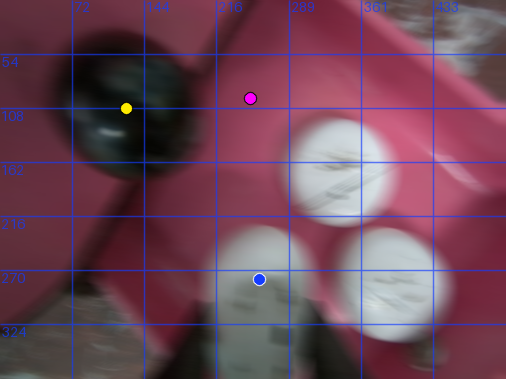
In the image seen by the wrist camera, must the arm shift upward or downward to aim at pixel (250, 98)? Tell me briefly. Looks like up.
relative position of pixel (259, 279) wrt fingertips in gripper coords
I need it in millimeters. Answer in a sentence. Head 1 millimeter right, 31 millimeters up and 12 millimeters back.
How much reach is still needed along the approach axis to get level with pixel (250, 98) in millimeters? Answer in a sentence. I'd say 74 millimeters.
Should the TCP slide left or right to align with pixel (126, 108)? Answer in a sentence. It's left for pixel (126, 108).
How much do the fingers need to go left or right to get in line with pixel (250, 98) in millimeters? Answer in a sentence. My estimate is 4 millimeters left.
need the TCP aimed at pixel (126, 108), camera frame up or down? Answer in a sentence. Shift up.
